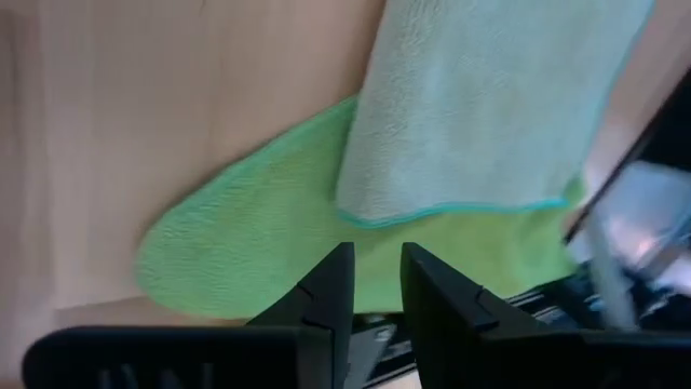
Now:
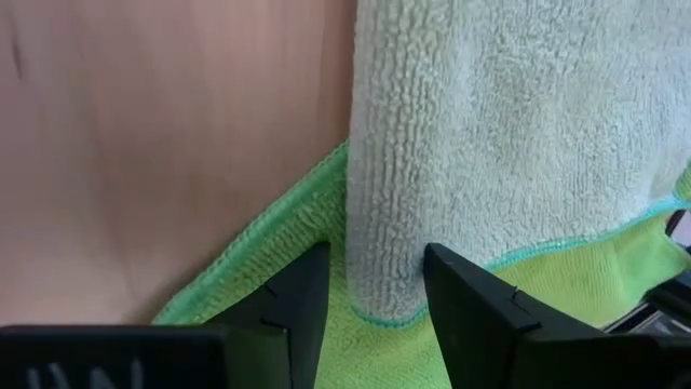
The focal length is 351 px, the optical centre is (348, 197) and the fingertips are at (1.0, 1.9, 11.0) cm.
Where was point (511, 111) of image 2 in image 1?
[461, 101]
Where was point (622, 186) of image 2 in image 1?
[528, 177]
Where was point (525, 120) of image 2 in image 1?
[469, 111]
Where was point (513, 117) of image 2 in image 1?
[462, 106]
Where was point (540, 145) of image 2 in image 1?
[477, 132]
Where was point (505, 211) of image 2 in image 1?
[448, 171]
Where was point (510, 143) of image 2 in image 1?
[457, 125]
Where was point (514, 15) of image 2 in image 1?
[476, 39]
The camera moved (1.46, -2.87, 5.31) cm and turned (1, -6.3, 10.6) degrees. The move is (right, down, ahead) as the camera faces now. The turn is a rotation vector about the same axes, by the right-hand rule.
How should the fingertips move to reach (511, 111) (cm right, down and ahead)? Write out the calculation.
In image 1: (461, 101)
Lens distortion: small
Corrected for the turn = (461, 101) rotated by (-1, 6.3, -10.6) degrees = (484, 80)
Disparity in y = 80 − 111 = -31 px
Pixels from centre = 80 − 197 = -117 px
Depth = (focal length × move down − pixels from centre × move ahead) ÷ disparity = (351 × (-2.87) − (-117) × 5.31) ÷ (-31) = (-1007.37 − (-621.27)) ÷ (-31) = -386.1 ÷ (-31) = 12.5 cm
Right of the camera = (x − centre x) × depth ÷ focal length = (511 − 348) × 12.5 ÷ 351 = 5.8 cm
Down from the camera = (y − centre y) × depth ÷ focal length = (111 − 197) × 12.5 ÷ 351 = -3.1 cm
Offset = (right, down, depth) − fingertips = (5.8, -3.1, 12.5) − (1.0, 1.9, 11.0) = (4.8, -5.0, 1.5) cm
Between the fingers? no
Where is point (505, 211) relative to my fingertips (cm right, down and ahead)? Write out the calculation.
In image 1: (448, 171)
Lens distortion: small
Corrected for the turn = (448, 171) rotated by (-1, 6.3, -10.6) degrees = (485, 154)
Disparity in y = 154 − 211 = -57 px
Pixels from centre = 154 − 197 = -43 px
Depth = (focal length × move down − pixels from centre × move ahead) ÷ disparity = (351 × (-2.87) − (-43) × 5.31) ÷ (-57) = (-1007.37 − (-228.33)) ÷ (-57) = -779.04 ÷ (-57) = 13.7 cm
Right of the camera = (x − centre x) × depth ÷ focal length = (505 − 348) × 13.7 ÷ 351 = 6.1 cm
Down from the camera = (y − centre y) × depth ÷ focal length = (211 − 197) × 13.7 ÷ 351 = 0.5 cm
Offset = (right, down, depth) − fingertips = (6.1, 0.5, 13.7) − (1.0, 1.9, 11.0) = (5.1, -1.4, 2.7) cm
Between the fingers? no
